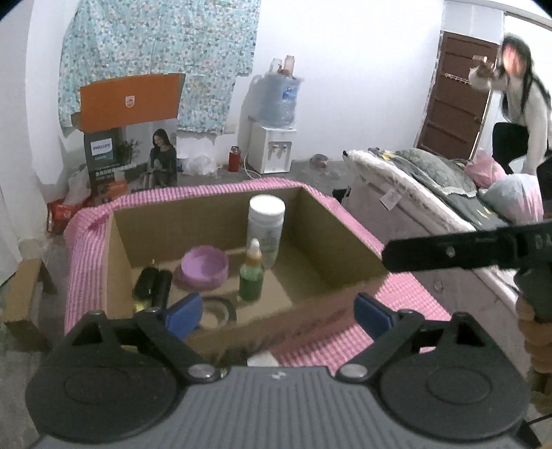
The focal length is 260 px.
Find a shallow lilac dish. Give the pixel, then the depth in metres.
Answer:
[204, 268], 0.392 metres

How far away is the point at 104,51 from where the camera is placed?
1.01 meters

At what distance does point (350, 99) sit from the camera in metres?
2.07

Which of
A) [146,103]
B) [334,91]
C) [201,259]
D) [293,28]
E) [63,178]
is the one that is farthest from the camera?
[334,91]

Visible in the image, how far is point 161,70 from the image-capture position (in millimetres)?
1295

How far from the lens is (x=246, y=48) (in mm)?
1448

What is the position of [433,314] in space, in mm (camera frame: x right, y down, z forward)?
(272, 137, 375)

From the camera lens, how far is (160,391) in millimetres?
47

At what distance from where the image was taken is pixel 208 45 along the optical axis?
1.33 meters

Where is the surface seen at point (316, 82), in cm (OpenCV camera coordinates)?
(31.6, -126.5, 183.4)

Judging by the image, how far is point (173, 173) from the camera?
3.803 feet

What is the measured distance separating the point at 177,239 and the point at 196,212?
54 mm

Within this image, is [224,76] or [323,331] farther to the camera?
[224,76]

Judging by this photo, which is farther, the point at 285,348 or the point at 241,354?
the point at 285,348

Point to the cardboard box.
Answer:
[345, 238]

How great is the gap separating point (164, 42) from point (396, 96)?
2.28m

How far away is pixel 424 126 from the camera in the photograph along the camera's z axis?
2.61m

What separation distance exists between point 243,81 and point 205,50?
14.90 inches

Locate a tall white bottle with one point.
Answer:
(266, 228)

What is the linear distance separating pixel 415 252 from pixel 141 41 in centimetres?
183.3
